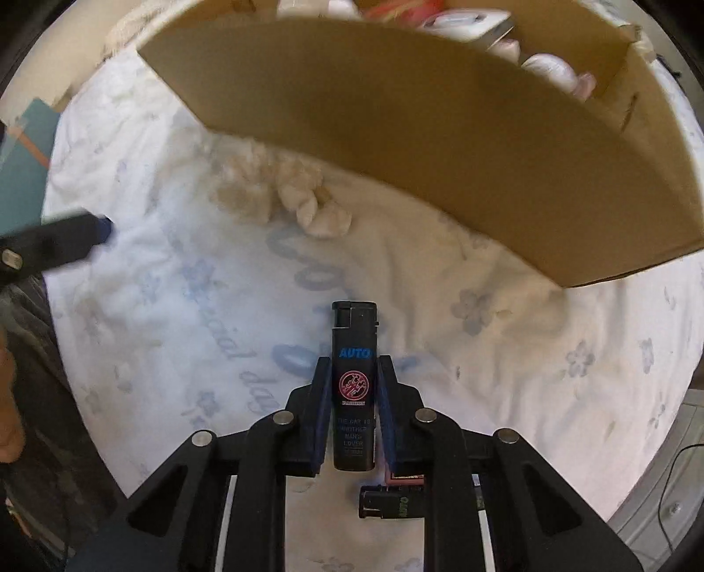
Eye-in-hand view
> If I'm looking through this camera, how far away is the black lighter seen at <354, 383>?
10.6 centimeters.
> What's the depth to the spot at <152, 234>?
14.7 centimeters.
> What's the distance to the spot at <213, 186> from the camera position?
14.3 centimeters.
